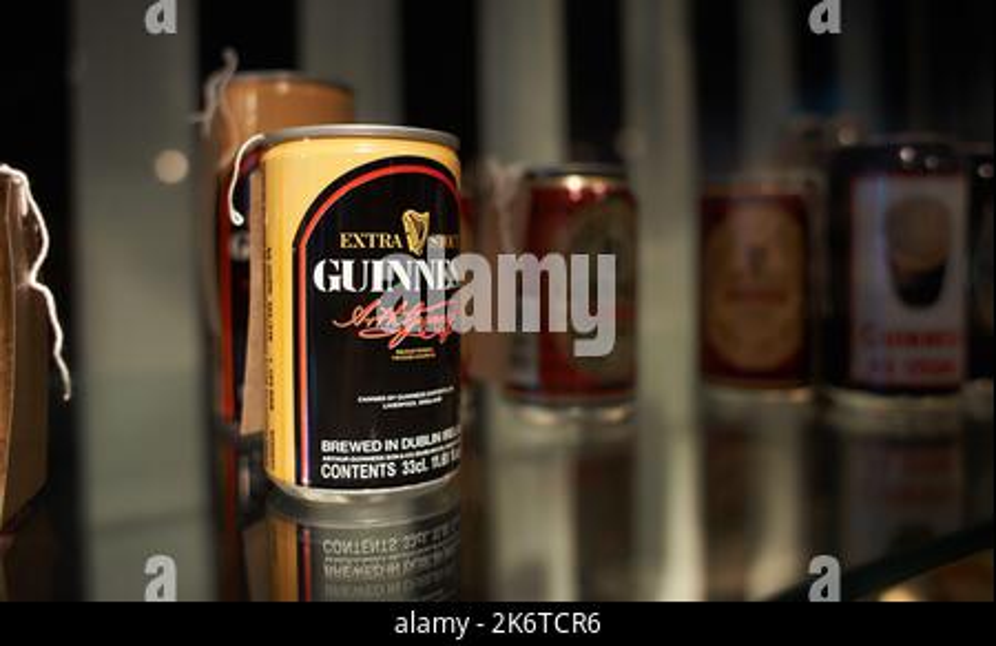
Between the can top at (364, 133) and the red beer can at (572, 235), the lens is nearest to the can top.
In this image, the depth of the beer can at (350, 317) is roughly 463 millimetres.
The distance from the camera to point (935, 167) comes out to 601 millimetres.
The camera is separated from point (58, 222) by 713 millimetres.
Relative to the camera, point (448, 445) sits at a depth of 482 millimetres.
The camera is separated from point (419, 465) by 471 millimetres.
The can top at (364, 133) and point (419, 465) sit about 112 millimetres from each other.
The actual distance between the red beer can at (572, 235) and the beer can at (350, 317) is close to 152 millimetres.
